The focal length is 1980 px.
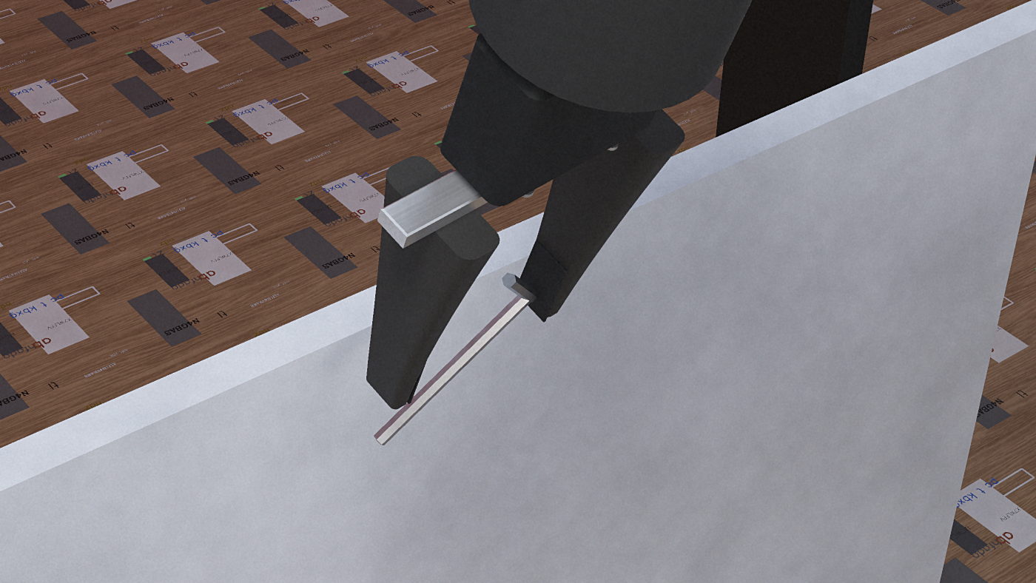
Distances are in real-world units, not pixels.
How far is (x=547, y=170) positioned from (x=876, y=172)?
42.0 centimetres

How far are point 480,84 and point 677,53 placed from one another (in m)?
0.058

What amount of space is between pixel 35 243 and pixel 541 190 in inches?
24.27

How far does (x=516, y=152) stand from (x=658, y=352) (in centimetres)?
38.1

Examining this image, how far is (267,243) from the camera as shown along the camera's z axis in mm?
2359

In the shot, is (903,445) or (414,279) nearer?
(414,279)

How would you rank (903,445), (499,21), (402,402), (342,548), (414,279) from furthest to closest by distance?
(903,445), (342,548), (402,402), (414,279), (499,21)

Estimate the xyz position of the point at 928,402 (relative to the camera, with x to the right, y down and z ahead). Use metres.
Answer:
(0.223, 0.061, 1.075)

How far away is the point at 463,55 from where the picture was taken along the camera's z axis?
8.898ft

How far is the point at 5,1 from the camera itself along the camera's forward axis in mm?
2795

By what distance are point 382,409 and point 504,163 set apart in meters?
0.281

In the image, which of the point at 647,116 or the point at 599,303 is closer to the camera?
the point at 647,116

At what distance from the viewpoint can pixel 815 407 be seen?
1.001 metres

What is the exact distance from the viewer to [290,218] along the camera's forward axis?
7.876ft

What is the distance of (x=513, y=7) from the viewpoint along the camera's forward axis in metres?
0.486

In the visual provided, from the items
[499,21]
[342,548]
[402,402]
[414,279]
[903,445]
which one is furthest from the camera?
[903,445]

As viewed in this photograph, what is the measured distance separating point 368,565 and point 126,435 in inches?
6.40

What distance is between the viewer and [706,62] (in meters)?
0.496

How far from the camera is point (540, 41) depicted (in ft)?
1.596

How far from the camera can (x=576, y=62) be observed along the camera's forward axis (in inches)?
19.12

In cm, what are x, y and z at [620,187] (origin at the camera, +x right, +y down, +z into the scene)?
(3.1, -3.1, 59.3)

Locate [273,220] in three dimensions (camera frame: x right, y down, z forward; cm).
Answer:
(-29.7, -8.7, 239.7)
